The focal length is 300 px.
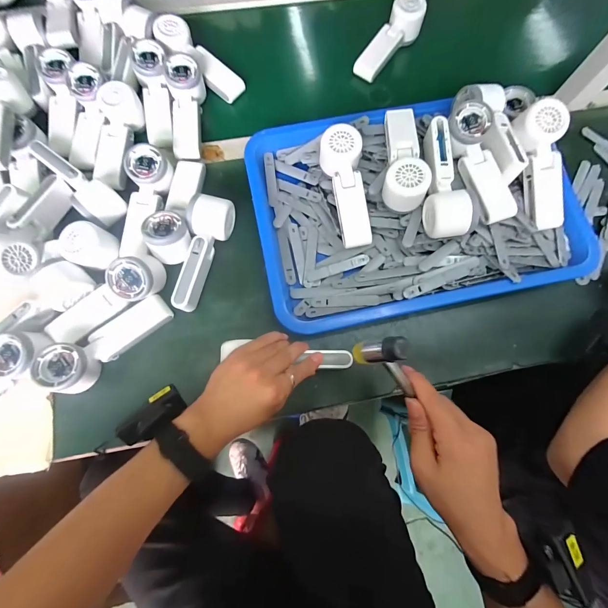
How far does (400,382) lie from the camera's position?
306mm

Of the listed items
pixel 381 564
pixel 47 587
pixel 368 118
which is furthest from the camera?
pixel 368 118

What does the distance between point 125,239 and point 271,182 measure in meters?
0.233

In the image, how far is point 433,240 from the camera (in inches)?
17.01

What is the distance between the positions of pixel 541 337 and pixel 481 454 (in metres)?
0.255

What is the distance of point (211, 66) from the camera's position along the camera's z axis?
51.2 cm

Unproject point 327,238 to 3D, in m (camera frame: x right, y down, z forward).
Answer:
(0.036, -0.100, 0.458)

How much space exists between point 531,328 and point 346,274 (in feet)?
0.918

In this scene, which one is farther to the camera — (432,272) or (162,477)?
(432,272)

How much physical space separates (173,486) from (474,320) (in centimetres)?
43.2

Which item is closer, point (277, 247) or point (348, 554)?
point (348, 554)

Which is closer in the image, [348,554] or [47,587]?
[47,587]

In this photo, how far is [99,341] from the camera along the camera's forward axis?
1.307 feet

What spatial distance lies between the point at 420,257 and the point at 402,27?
45.5 cm

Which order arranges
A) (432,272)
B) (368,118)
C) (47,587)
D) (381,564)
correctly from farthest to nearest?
(368,118) > (432,272) > (381,564) > (47,587)

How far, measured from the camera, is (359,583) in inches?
12.95

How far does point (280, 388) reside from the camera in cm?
31.9

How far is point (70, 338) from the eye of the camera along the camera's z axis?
0.411 metres

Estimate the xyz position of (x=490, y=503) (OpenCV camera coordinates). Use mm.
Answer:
(172, 184, 280)

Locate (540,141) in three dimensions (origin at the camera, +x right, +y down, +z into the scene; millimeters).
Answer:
(318, -218, 406)

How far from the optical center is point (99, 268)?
1.358 feet

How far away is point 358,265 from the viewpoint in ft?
1.452

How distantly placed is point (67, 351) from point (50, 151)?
0.989 ft
